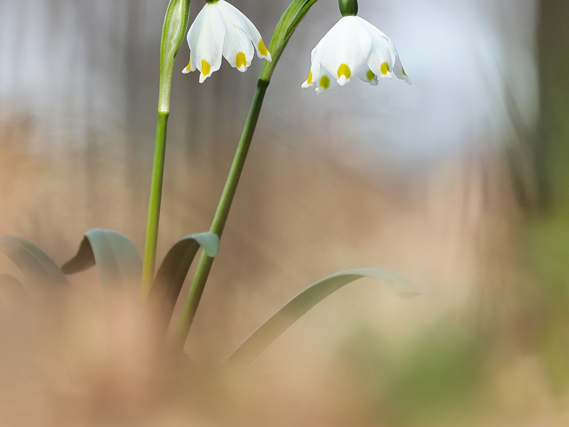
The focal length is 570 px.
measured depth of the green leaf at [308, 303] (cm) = 14
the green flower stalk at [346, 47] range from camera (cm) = 13
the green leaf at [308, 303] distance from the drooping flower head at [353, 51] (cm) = 6
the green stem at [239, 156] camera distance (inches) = 6
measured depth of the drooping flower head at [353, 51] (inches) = 5
